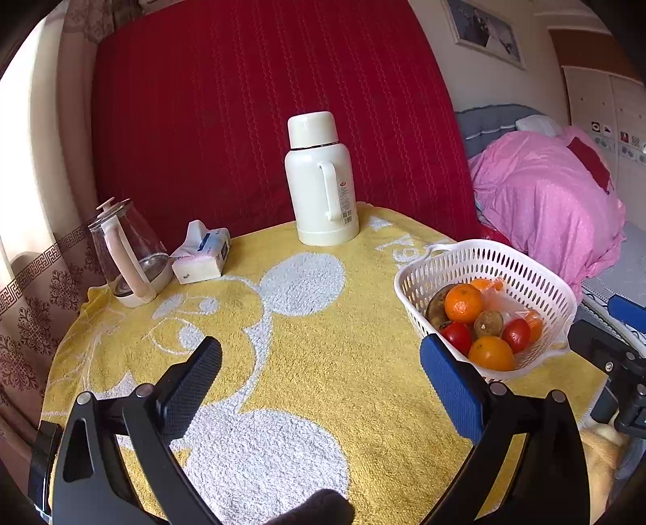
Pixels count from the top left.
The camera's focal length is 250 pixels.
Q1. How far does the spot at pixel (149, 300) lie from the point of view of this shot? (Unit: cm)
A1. 38.4

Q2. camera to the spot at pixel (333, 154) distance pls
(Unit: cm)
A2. 38.9

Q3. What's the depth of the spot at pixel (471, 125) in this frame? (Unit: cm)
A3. 115.2

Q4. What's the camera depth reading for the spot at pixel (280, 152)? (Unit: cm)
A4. 87.7

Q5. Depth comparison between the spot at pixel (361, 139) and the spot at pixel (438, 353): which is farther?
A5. spot at pixel (361, 139)

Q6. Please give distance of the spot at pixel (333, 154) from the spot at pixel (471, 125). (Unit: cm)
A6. 137.7

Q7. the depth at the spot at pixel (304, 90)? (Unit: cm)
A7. 82.6

